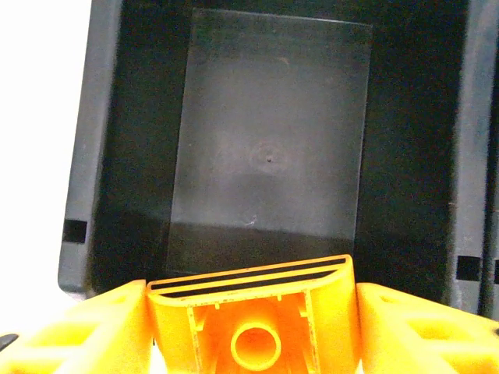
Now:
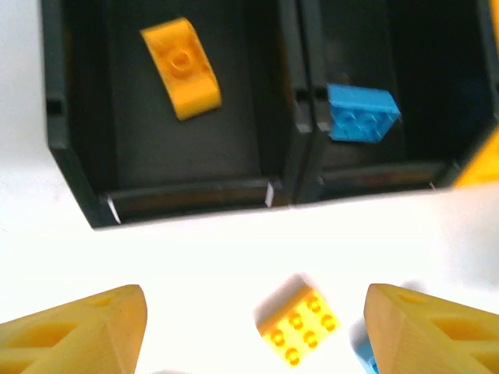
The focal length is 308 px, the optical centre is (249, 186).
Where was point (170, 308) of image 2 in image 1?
out of view
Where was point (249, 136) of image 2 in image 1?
[343, 235]
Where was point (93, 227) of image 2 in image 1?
hidden
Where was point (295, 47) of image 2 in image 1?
[473, 178]
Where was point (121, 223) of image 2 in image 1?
hidden
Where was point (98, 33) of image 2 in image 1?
[173, 78]
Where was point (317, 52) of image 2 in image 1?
out of view
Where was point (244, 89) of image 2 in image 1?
[350, 168]
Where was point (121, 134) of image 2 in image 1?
[179, 204]
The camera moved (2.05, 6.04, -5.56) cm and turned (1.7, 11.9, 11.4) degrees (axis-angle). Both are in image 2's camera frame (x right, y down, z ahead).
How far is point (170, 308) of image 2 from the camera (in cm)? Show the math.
In image 1: out of view, so can't triangulate
Depth by eye ≈ 20.8 cm
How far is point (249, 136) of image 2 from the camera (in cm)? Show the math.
In image 1: (343, 235)
Lens distortion: small
Without the rotation = (343, 235) rotated by (-1.7, -11.9, -11.4) degrees = (285, 229)
Disparity in y = 229 - 136 = 93 px
Pixels from centre = 229 - 186 = 43 px
Depth = (focal length * move down - pixels from centre * move ahead) / disparity = (308 * 6.04 - 43 * (-5.56)) / 93 = (1860.32 - (-239.08)) / 93 = 2099.4 / 93 = 22.6 cm
